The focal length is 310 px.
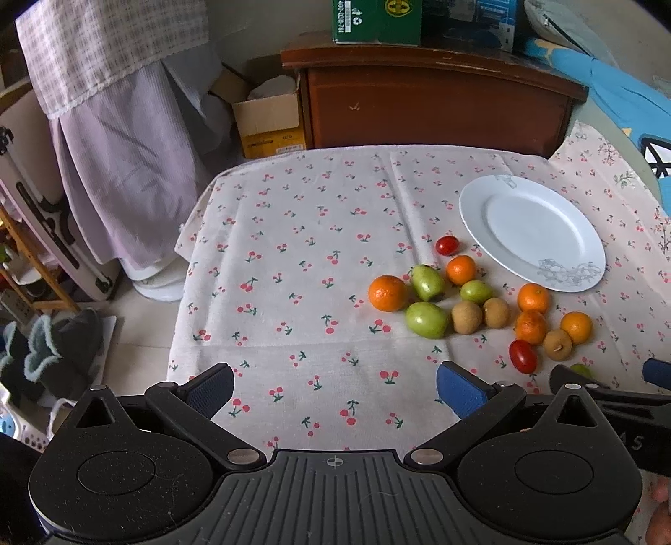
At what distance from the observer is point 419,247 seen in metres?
0.31

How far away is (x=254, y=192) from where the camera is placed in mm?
387

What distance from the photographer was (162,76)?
365 mm

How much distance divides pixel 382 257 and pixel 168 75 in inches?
18.58

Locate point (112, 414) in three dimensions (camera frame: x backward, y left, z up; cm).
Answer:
(-6.5, 6.2, -3.4)

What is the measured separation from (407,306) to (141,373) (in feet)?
1.99

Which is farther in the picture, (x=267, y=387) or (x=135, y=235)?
(x=135, y=235)

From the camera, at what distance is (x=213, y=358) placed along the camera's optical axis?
241 mm

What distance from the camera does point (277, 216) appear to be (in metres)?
0.35

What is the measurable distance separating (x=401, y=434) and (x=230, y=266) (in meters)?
0.23

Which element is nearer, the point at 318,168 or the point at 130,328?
the point at 318,168

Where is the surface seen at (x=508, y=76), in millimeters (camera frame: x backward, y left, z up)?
(-324, -250, 309)

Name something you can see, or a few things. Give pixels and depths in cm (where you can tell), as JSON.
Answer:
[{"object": "green carton", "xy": [377, 21]}, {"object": "wooden headboard", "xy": [436, 105], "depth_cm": 38.9}]

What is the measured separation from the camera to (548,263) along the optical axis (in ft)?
0.95

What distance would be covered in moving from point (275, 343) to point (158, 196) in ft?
1.47

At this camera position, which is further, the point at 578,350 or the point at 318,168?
the point at 318,168

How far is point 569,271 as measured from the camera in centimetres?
27.7

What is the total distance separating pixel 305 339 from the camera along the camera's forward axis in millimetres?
252
